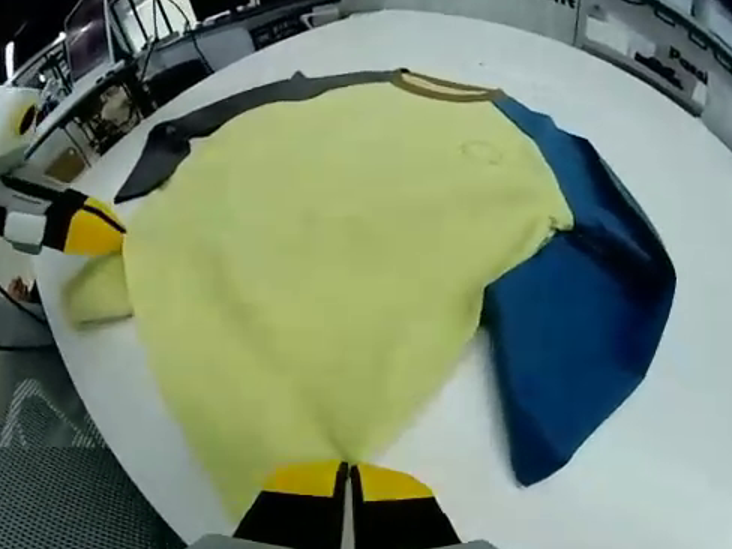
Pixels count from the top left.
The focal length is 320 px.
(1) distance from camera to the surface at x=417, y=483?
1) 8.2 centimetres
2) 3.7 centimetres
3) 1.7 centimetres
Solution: 1)
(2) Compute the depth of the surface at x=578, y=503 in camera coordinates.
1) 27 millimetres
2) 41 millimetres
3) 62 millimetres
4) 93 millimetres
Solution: 4)
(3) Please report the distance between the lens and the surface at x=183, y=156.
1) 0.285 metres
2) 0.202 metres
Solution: 1)
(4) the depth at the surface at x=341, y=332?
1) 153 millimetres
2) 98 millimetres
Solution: 1)
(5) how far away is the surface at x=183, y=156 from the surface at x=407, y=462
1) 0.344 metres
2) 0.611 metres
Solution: 1)
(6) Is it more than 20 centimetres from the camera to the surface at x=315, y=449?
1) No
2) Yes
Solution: 1)
